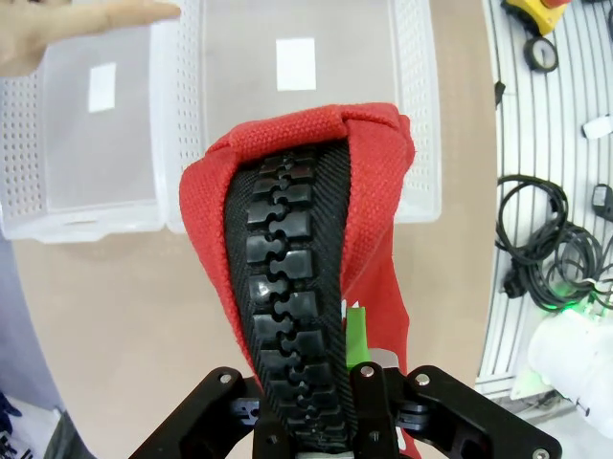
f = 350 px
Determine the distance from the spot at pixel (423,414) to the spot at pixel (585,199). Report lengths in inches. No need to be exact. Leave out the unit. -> 23
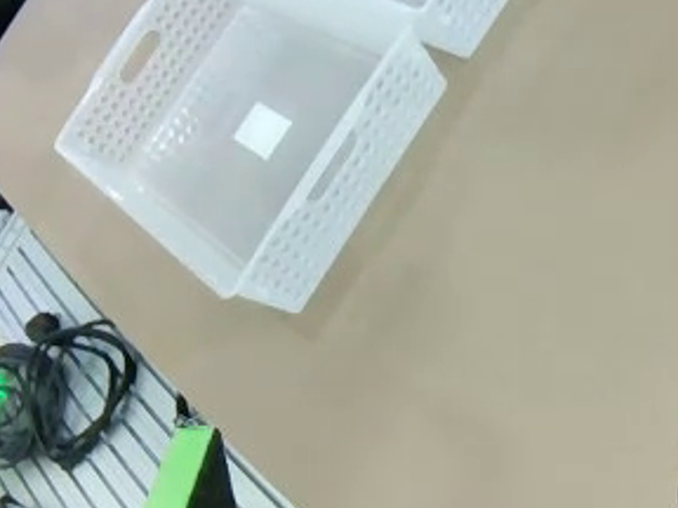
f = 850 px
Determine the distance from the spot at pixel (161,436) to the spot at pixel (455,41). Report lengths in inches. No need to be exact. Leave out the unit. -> 19
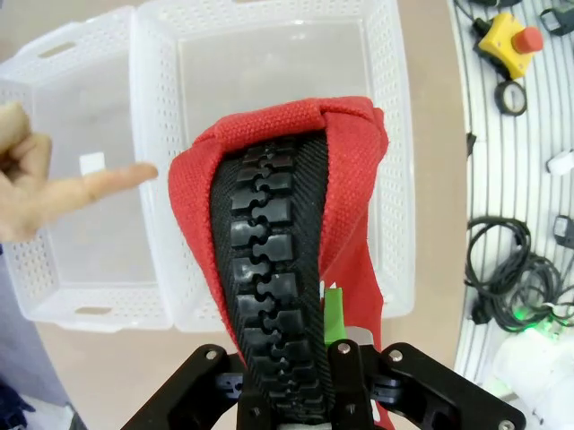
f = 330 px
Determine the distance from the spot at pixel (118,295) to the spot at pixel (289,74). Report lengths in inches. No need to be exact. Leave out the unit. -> 12
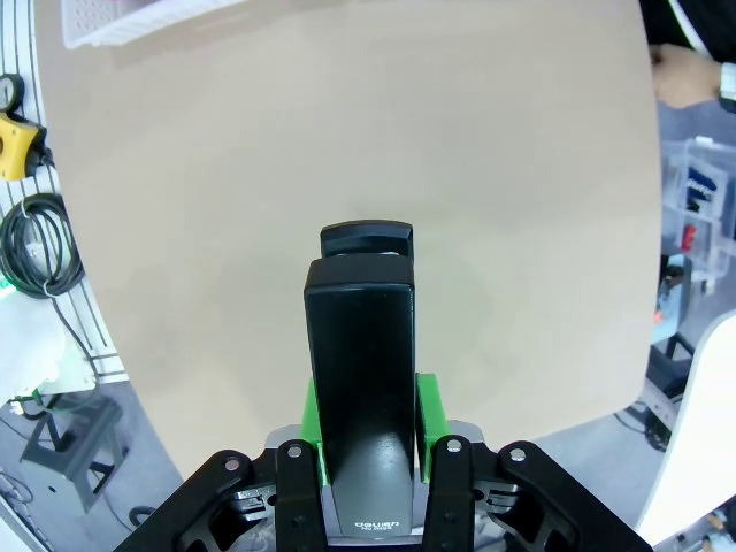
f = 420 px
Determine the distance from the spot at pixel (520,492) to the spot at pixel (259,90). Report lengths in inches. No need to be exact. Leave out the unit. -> 13
